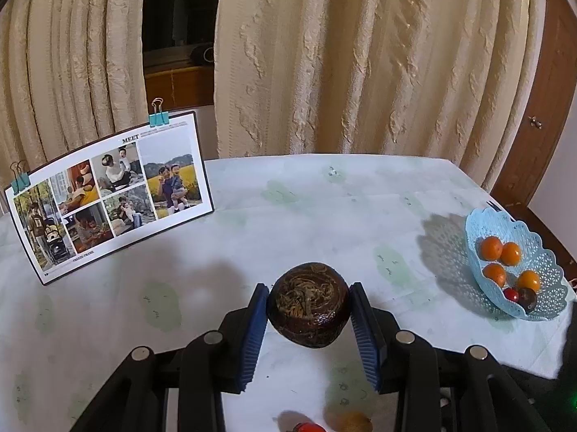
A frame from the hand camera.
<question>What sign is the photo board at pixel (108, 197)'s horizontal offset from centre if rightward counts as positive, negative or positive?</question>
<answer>Negative</answer>
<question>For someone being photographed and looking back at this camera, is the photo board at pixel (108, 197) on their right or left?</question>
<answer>Right</answer>
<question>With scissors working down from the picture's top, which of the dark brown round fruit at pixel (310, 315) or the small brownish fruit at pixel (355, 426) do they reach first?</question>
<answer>The dark brown round fruit</answer>
